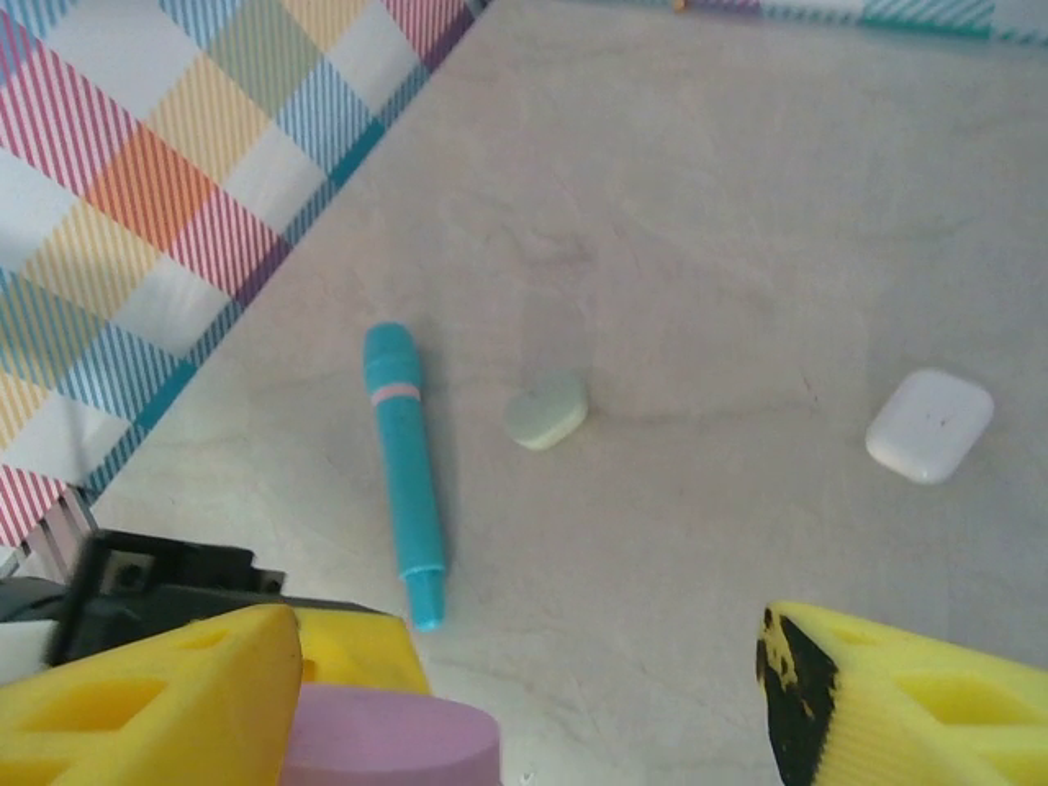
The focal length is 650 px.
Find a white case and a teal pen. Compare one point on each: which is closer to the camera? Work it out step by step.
White case: pixel (927, 426), depth ≈ 32.9 cm
Teal pen: pixel (405, 465), depth ≈ 45.7 cm
Comparison: 32.9 < 45.7
Answer: white case
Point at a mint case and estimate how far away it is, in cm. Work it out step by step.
Location: (546, 410)
Edge pixels: (512, 438), (585, 383)
Size in pixels = √((585 - 512)² + (438 - 383)²) = 91 px
Actual size ≈ 6.2 cm
Depth = focal length · actual size / size in pixels = 650 · 6.2 / 91 = 44.3 cm
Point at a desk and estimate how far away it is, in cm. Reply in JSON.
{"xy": [736, 197], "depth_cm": 46.1}
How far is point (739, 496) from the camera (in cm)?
37.7
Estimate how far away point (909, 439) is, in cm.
33.1
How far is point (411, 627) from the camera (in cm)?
43.5
